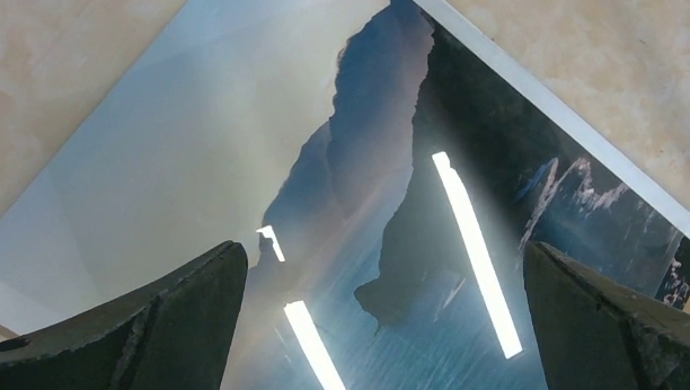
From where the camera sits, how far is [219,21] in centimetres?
28.5

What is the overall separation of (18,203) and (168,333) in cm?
21.2

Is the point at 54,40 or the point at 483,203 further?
the point at 483,203

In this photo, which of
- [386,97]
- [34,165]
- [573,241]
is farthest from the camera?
[573,241]

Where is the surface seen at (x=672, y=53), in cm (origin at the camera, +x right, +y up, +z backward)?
(25.5, 11.0, -35.5)

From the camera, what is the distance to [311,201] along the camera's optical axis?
0.292m

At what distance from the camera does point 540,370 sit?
0.318m

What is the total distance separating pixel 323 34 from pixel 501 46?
12.3cm

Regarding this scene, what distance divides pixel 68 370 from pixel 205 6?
25.6 cm

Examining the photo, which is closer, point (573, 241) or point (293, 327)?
point (293, 327)

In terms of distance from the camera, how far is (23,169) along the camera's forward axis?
0.264 meters

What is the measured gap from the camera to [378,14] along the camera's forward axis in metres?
0.305

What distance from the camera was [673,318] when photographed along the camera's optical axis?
83 millimetres

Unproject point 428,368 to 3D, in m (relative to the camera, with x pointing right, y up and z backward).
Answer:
(0.053, -0.108, -0.302)

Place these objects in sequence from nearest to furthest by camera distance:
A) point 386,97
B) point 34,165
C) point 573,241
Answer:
point 34,165
point 386,97
point 573,241

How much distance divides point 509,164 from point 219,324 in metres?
0.244

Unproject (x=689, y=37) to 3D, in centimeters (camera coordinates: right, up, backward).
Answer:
(27.2, 12.4, -35.9)

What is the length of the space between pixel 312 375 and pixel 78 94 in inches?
8.00

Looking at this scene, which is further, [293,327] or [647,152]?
[647,152]

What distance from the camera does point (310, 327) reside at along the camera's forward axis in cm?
28.9

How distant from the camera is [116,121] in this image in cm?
27.3

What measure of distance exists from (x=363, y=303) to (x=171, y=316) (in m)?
0.205

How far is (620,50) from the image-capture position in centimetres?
34.5
